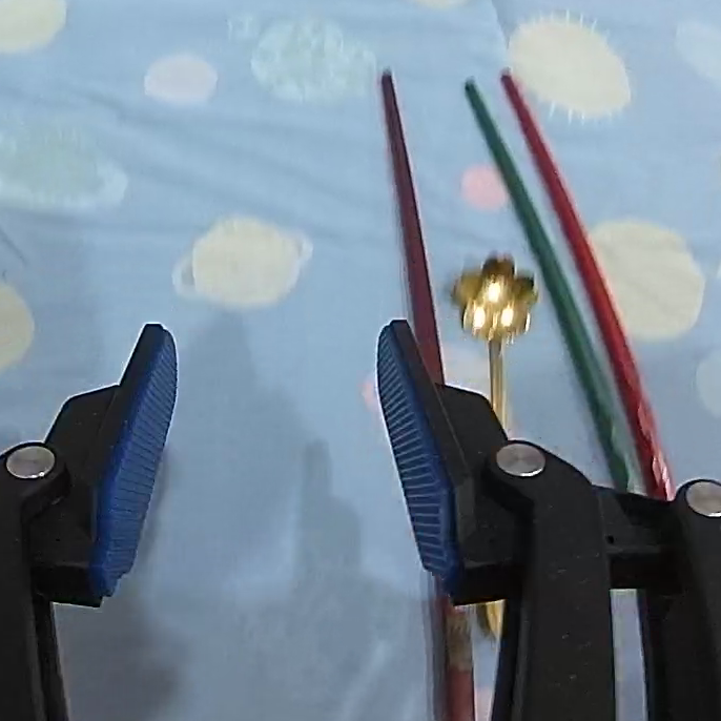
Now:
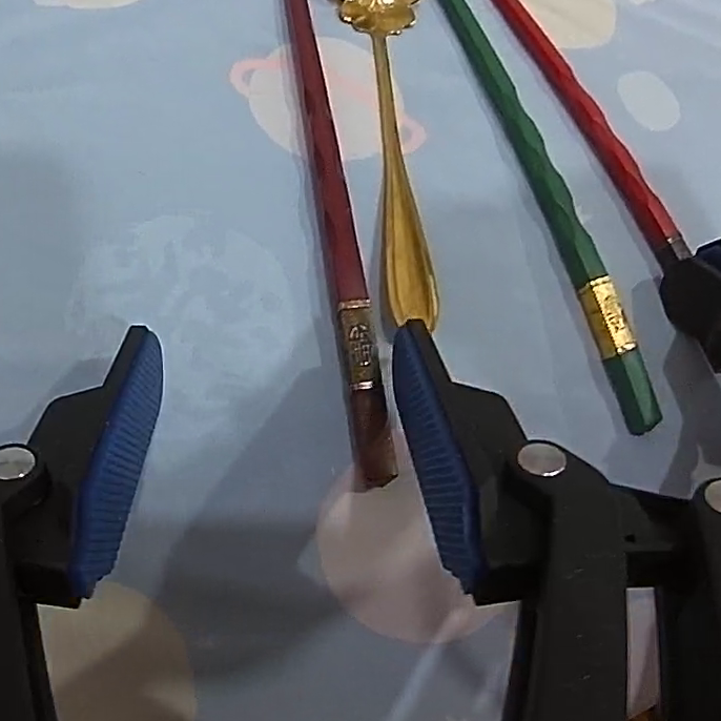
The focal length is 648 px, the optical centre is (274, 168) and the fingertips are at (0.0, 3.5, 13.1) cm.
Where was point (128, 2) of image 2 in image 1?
[266, 300]
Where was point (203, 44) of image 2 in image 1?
[338, 353]
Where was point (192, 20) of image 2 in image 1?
[327, 325]
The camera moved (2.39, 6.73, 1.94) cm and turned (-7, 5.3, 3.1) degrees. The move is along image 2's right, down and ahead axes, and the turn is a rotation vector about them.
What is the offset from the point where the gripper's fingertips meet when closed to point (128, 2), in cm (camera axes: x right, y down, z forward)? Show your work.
Match in image 1: (266, 300)
Lens distortion: small
Corrected for the turn = (266, 300) rotated by (7, -5.3, -3.1) degrees = (211, 221)
Parallax in y = 221 - 2 = 219 px
Pixels from centre = 221 - 168 = 53 px
Depth = (focal length × move down - pixels from centre × move ahead) / parallax = (648 × 6.73 - 53 × 1.94) / 219 = (4361.04 - 102.82) / 219 = 4258.22 / 219 = 19.4 cm
Right of the camera ≈ -4.6 cm
Down from the camera ≈ -5.2 cm
Offset = (right, down, depth) - fingertips = (-4.6, -5.2, 19.4) - (0.0, 3.5, 13.1) = (-4.6, -8.7, 6.3) cm
Between the fingers? no
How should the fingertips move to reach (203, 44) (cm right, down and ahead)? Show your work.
Match in image 1: (338, 353)
Lens distortion: small
Corrected for the turn = (338, 353) rotated by (7, -5.3, -3.1) degrees = (284, 267)
Parallax in y = 267 - 44 = 223 px
Pixels from centre = 267 - 168 = 99 px
Depth = (focal length × move down - pixels from centre × move ahead) / parallax = (648 × 6.73 - 99 × 1.94) / 223 = (4361.04 - 192.06) / 223 = 4168.98 / 223 = 18.7 cm
Right of the camera = (x - centre x) × depth / focal length = (203 - 274) × 18.7 / 648 = -2.0 cm
Down from the camera = (y - centre y) × depth / focal length = (44 - 168) × 18.7 / 648 = -3.6 cm
Offset = (right, down, depth) - fingertips = (-2.0, -3.6, 18.7) - (0.0, 3.5, 13.1) = (-2.0, -7.1, 5.6) cm
Between the fingers? no
